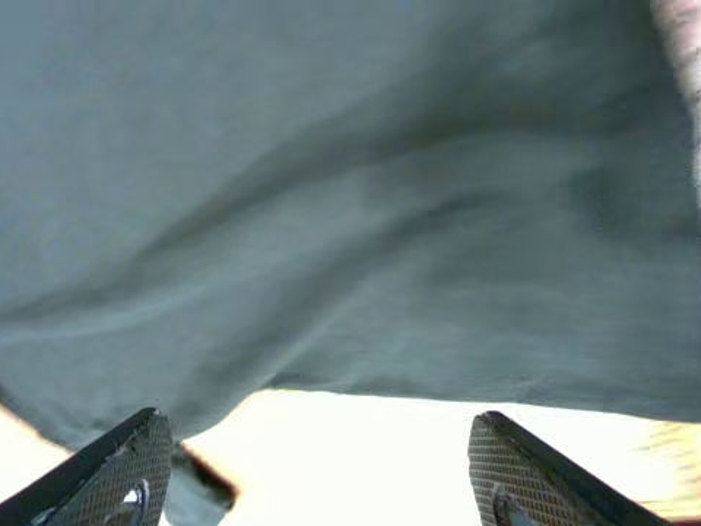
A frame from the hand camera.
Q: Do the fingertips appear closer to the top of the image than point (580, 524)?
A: Yes
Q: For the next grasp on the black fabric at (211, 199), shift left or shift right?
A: Left
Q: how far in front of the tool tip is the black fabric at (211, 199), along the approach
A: 14.1 cm
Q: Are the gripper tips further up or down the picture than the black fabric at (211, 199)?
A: Down
